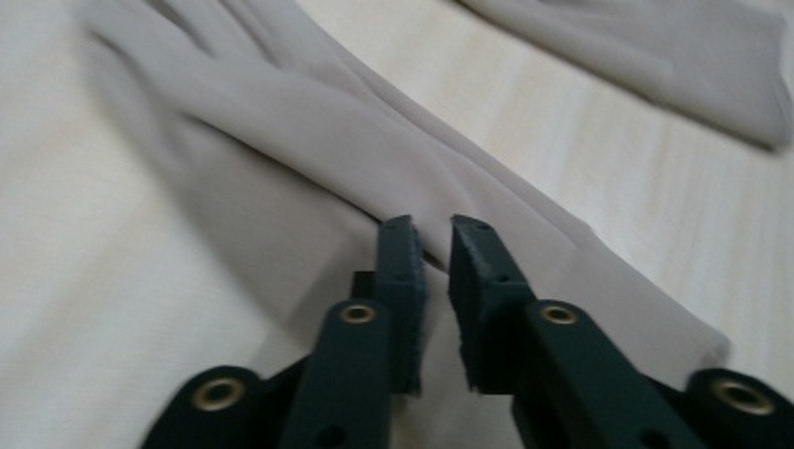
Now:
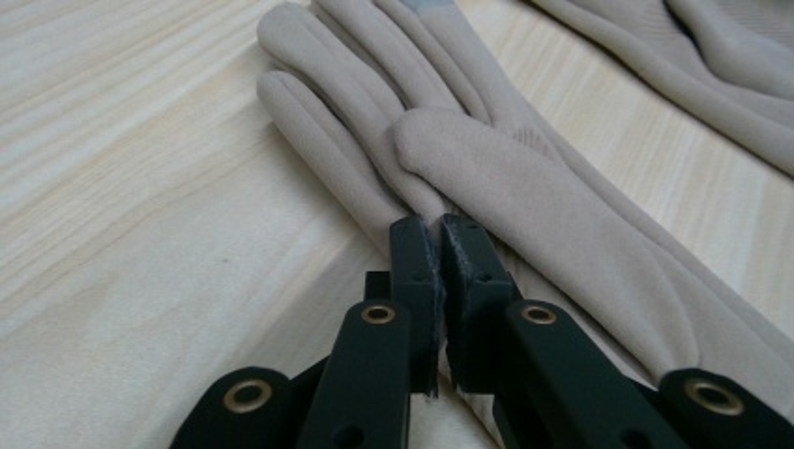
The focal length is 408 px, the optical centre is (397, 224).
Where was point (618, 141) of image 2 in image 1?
[446, 68]
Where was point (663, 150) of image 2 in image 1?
[490, 71]
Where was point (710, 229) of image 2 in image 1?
[529, 133]
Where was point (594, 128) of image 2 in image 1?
[423, 59]
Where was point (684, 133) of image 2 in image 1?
[511, 53]
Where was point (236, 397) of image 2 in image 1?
on the gripper
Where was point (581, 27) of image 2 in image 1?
out of view
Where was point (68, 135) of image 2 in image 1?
out of view
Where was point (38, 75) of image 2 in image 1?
out of view
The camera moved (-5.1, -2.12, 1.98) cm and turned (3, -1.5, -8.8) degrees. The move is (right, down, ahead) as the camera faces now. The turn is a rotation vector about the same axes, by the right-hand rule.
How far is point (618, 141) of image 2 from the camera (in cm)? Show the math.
Match in image 1: (446, 68)
Lens distortion: small
Corrected for the turn = (446, 68) rotated by (-3, 1.5, 8.8) degrees = (477, 101)
Shift in x = 477 - 618 = -141 px
Pixels from centre = 477 - 397 = 80 px
Depth = (focal length * move right - pixels from centre * move ahead) / shift = (408 * (-5.1) - 80 * 1.98) / (-141) = (-2080.8 - 158.4) / (-141) = -2239.2 / (-141) = 15.9 cm
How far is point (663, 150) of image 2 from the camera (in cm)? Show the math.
Match in image 1: (490, 71)
Lens distortion: small
Corrected for the turn = (490, 71) rotated by (-3, 1.5, 8.8) degrees = (520, 110)
Shift in x = 520 - 663 = -143 px
Pixels from centre = 520 - 397 = 123 px
Depth = (focal length * move right - pixels from centre * move ahead) / shift = (408 * (-5.1) - 123 * 1.98) / (-143) = (-2080.8 - 243.54) / (-143) = -2324.34 / (-143) = 16.3 cm
